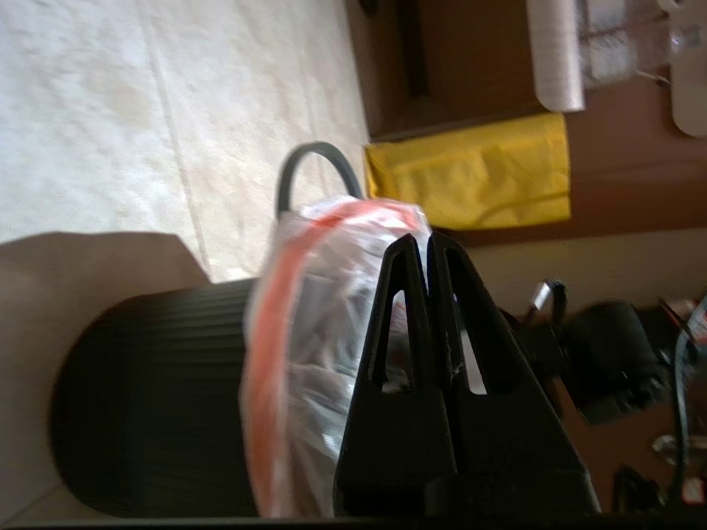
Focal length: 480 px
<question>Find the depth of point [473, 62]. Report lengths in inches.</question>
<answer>approx. 41.3 inches</answer>
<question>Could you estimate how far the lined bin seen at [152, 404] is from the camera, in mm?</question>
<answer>approx. 333 millimetres</answer>
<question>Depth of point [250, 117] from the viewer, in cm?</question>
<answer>approx. 59.9 centimetres</answer>
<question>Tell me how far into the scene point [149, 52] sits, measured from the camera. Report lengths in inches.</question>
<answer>approx. 18.5 inches</answer>
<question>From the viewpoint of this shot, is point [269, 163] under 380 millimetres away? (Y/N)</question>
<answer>N</answer>
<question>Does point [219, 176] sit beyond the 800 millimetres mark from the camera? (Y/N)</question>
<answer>N</answer>
